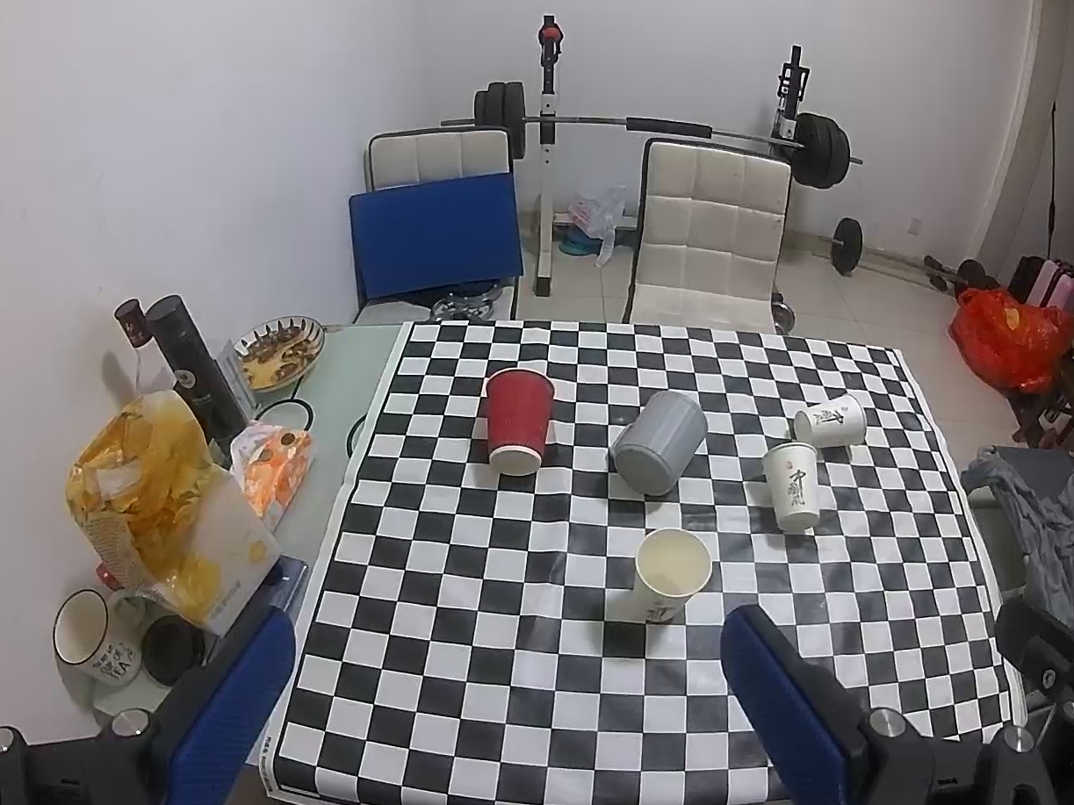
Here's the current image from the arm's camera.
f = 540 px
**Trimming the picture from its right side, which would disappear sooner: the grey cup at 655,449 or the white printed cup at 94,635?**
the grey cup

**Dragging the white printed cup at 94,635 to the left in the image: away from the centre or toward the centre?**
away from the centre

